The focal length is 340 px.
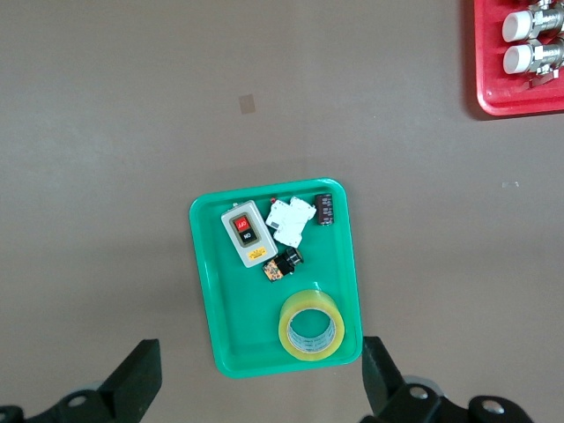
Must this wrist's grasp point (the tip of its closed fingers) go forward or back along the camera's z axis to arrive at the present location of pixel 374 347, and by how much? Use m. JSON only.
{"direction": "back", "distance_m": 0.029}

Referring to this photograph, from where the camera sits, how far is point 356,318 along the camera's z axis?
1.954 ft

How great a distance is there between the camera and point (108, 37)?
0.55 m

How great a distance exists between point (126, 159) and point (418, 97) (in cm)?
50.3

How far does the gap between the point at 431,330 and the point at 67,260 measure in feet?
2.20

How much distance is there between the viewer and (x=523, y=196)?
590 millimetres

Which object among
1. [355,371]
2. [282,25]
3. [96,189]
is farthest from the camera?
[355,371]

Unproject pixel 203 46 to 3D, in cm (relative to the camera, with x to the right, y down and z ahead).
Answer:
(-13.3, -27.6, 55.4)

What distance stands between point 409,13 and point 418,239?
374 millimetres

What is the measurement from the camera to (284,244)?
0.58 meters

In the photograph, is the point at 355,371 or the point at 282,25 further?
the point at 355,371

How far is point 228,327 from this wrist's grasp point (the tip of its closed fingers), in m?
0.49

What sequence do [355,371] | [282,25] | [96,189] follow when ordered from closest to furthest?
[282,25], [96,189], [355,371]

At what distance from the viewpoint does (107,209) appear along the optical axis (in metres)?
0.59

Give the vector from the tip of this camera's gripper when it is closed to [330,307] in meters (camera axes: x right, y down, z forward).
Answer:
(0.087, 0.092, 0.402)

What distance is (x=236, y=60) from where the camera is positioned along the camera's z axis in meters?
0.56

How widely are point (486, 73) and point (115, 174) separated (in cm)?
64.2

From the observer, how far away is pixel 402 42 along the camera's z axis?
21.83 inches

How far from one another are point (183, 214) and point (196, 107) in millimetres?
183

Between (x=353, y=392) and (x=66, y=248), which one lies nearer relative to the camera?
(x=66, y=248)

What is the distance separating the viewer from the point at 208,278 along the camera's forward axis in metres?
0.58

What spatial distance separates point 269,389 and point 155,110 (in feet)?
1.78

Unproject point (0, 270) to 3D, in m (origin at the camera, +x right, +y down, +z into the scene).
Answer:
(-0.508, 0.100, 0.605)

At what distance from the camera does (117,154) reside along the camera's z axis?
57.8 centimetres

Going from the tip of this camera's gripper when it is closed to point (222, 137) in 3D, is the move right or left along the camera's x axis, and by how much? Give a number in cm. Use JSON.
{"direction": "left", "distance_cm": 9.4}

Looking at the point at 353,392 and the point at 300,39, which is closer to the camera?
the point at 300,39

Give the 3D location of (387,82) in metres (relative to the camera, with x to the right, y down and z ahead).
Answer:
(0.170, -0.220, 0.563)
